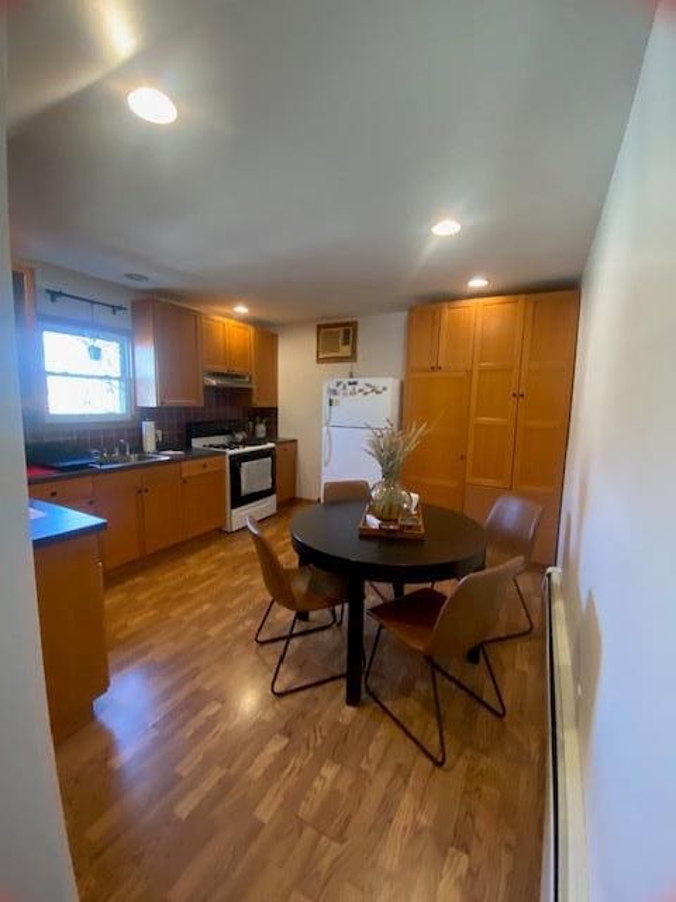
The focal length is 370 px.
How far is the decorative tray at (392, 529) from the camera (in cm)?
187.2
